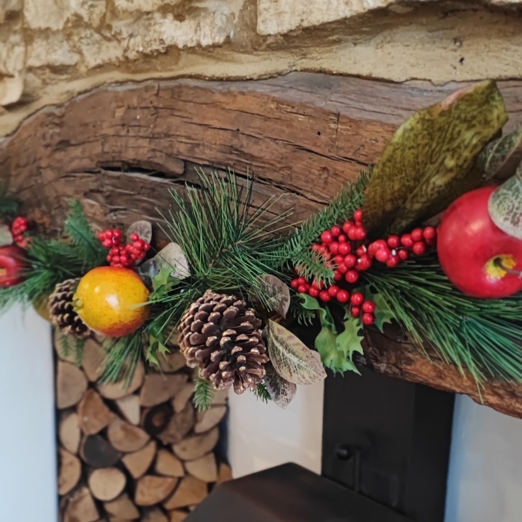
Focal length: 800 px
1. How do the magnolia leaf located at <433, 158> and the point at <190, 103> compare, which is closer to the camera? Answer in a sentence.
In this photo, of the magnolia leaf located at <433, 158> and the point at <190, 103>, the one closer to the camera is the magnolia leaf located at <433, 158>.
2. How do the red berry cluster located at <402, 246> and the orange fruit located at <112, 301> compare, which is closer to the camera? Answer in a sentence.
In this photo, of the red berry cluster located at <402, 246> and the orange fruit located at <112, 301>, the one closer to the camera is the red berry cluster.
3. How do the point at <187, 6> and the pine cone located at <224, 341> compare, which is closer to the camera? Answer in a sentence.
In this photo, of the point at <187, 6> and the pine cone located at <224, 341>, the one closer to the camera is the pine cone located at <224, 341>.
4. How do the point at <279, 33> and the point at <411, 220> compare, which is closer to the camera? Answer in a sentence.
In this photo, of the point at <279, 33> and the point at <411, 220>, the one closer to the camera is the point at <411, 220>.
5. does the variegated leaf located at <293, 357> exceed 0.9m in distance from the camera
No.
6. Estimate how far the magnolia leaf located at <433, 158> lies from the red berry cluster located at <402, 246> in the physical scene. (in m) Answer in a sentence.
The actual distance between the red berry cluster located at <402, 246> and the magnolia leaf located at <433, 158> is close to 0.069m.
